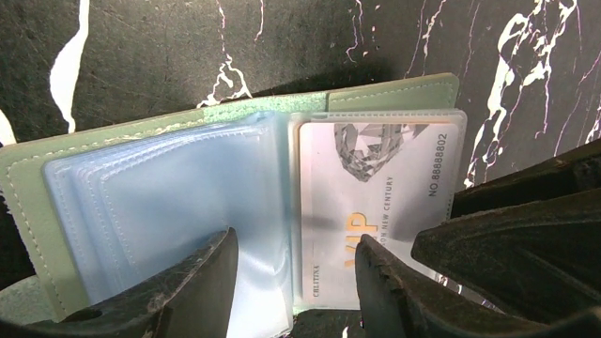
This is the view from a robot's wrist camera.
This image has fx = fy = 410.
<question>In gripper-forward terms, how far away is the pale credit card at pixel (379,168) from the tips? Tell me briefly.</question>
<answer>Approximately 0.7 in.</answer>
<question>Tell me the sideways offset of the card holder at pixel (146,192) relative to the end effector. Tell me briefly.</question>
<answer>1.8 in to the left or so.</answer>
<question>Relative to my gripper, is the pale credit card on the left or the right? Tell me briefly.</question>
<answer>Right.</answer>
